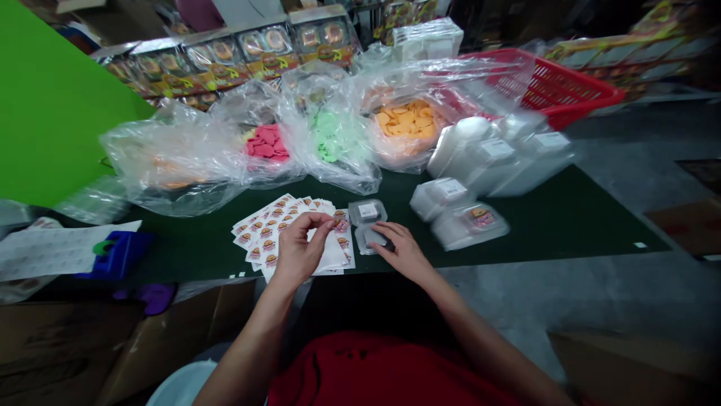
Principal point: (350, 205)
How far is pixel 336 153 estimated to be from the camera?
47.6 centimetres

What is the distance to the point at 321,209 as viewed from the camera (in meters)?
0.500

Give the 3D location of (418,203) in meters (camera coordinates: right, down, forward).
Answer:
(0.154, -0.005, 0.407)

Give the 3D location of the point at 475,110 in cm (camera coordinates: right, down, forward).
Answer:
(30.2, -30.1, 42.9)

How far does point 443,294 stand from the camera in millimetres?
286

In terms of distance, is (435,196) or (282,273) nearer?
(282,273)

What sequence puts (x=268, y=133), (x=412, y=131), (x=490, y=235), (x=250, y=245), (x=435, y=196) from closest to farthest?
(x=490, y=235)
(x=435, y=196)
(x=250, y=245)
(x=412, y=131)
(x=268, y=133)

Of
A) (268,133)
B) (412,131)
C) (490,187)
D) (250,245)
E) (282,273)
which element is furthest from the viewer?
(268,133)

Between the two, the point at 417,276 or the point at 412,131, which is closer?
the point at 417,276

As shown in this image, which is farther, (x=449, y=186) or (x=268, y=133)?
(x=268, y=133)

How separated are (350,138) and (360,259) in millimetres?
421

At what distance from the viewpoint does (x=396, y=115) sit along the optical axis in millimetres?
658

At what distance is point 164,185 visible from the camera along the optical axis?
588mm

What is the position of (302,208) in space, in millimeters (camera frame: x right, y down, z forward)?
(-137, 11, 512)

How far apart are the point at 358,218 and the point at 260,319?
0.294 metres

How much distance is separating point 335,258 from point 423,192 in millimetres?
277

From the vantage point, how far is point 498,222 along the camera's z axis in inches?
11.50

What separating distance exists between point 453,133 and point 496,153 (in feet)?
0.377

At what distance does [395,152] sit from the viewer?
0.508 meters

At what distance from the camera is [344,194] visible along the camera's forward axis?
540mm

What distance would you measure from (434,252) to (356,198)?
82.7 centimetres

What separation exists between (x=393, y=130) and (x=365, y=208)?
394mm

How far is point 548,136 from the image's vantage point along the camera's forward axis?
311mm
